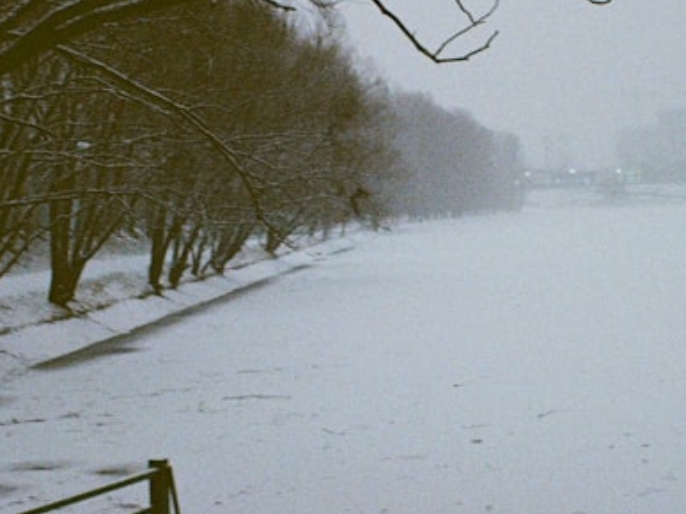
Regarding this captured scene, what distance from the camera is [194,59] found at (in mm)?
25405

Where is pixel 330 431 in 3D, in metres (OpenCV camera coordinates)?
(-0.18, 2.54, 18.77)

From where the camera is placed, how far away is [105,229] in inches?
1380

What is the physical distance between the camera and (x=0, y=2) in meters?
17.3

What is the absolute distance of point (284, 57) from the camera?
37620mm

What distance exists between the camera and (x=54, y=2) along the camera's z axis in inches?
579

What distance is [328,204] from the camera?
34205mm

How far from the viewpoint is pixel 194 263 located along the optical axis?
157ft

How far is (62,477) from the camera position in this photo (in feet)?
51.3

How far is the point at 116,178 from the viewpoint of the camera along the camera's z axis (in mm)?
30492

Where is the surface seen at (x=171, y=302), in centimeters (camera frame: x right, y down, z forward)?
(-571, 149, 4271)

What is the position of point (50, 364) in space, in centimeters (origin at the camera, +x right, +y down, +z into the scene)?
(-640, 234, 2816)
